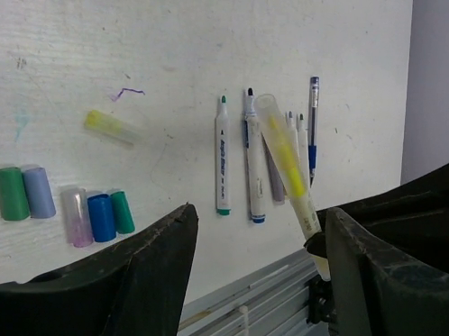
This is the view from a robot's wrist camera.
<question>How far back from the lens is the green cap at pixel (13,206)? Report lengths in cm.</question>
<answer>20.5 centimeters</answer>
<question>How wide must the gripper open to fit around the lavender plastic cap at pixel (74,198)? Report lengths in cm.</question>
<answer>1.5 centimeters</answer>
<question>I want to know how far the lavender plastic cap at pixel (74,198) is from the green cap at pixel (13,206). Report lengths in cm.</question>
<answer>3.4 centimeters</answer>
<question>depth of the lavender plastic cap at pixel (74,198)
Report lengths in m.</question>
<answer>0.233 meters</answer>
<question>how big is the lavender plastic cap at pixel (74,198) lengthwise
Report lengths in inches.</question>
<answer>1.6 inches</answer>
